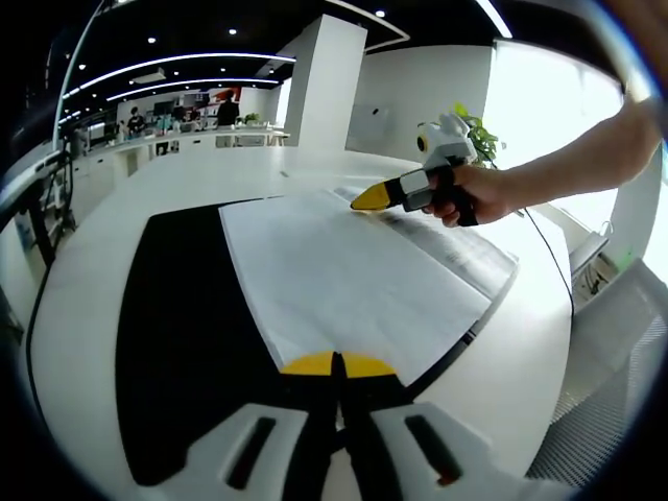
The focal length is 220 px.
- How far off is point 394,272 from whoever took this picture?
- Close to 0.197 m.
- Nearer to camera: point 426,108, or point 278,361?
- Point 278,361.
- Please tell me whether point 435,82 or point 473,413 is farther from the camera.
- Point 435,82 is deeper.
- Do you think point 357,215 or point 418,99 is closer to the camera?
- The closer one is point 357,215.
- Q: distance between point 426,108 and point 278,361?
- Best guess: 3.266 m.
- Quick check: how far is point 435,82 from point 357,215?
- Close to 3.169 m.
